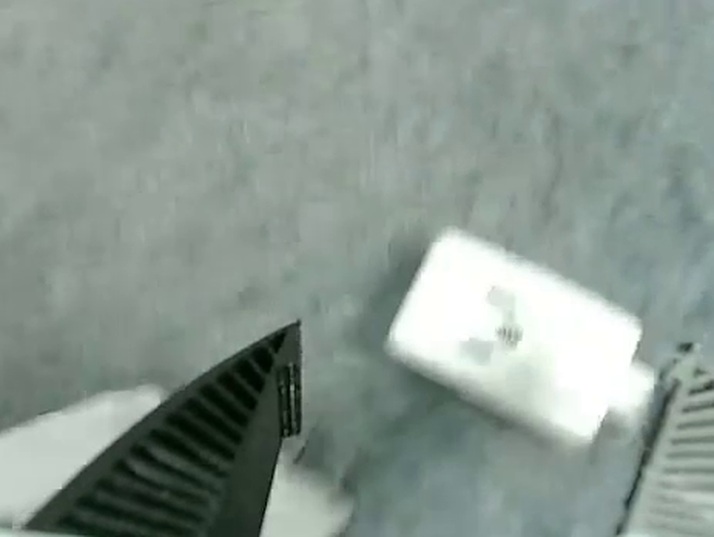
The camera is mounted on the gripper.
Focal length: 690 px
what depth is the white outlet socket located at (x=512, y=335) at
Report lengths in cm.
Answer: Roughly 15.4 cm from the viewpoint.
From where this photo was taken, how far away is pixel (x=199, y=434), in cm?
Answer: About 10.1 cm from the camera.
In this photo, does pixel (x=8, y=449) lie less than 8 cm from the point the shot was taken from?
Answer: No.
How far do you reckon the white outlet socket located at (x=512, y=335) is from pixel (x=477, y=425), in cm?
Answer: The distance is about 2.9 cm.
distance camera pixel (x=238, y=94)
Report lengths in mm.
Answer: Estimated at 201 mm.
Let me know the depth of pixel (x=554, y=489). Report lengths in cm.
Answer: Roughly 16.5 cm from the viewpoint.
